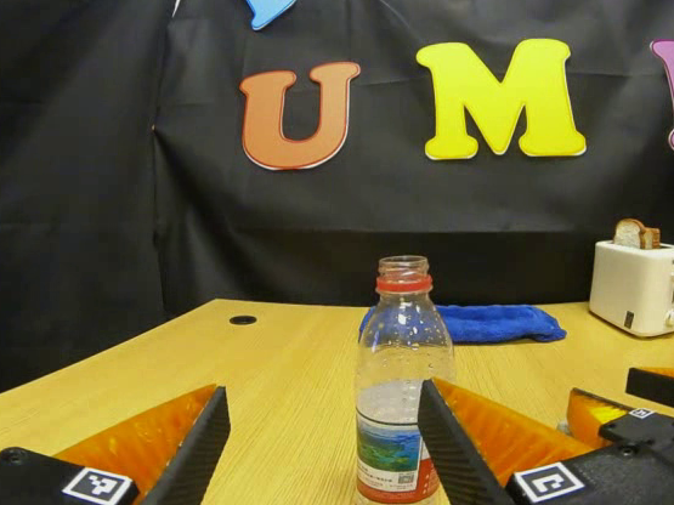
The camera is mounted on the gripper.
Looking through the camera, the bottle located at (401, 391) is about 18.2 cm away.
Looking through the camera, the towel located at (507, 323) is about 55.3 cm away.
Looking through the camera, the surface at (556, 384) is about 37.2 cm away.
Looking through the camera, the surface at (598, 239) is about 64.3 cm away.
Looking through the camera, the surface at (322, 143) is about 77.2 cm away.
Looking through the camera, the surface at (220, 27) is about 82.3 cm away.
